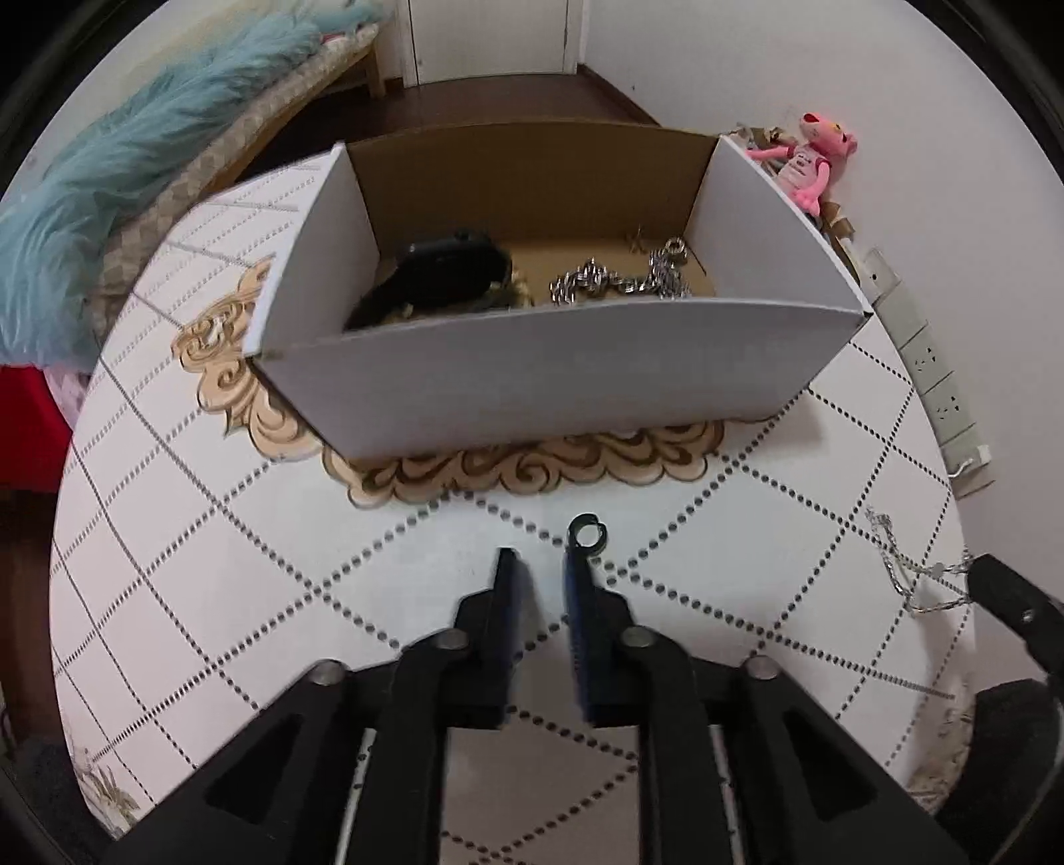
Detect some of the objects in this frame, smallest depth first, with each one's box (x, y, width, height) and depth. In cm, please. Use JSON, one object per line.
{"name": "white cardboard box", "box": [243, 122, 627, 337], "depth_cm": 8.8}
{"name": "silver chain bracelet", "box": [550, 237, 140, 68], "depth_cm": 18.0}

